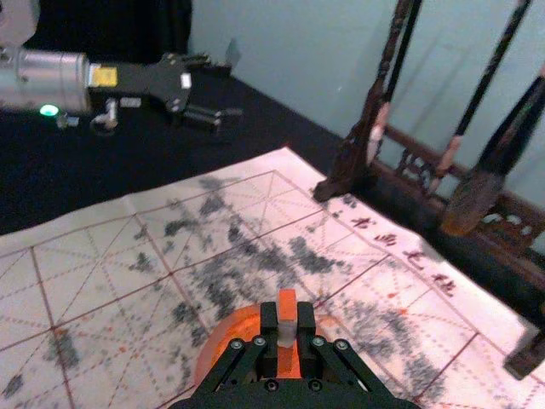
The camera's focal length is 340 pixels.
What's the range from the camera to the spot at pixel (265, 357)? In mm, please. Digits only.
133

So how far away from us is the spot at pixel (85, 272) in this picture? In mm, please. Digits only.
304

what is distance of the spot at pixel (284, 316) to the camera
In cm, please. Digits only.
14.6

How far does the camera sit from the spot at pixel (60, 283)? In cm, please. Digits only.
29.3

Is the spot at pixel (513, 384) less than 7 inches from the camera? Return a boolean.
false

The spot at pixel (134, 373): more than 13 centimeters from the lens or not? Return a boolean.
true

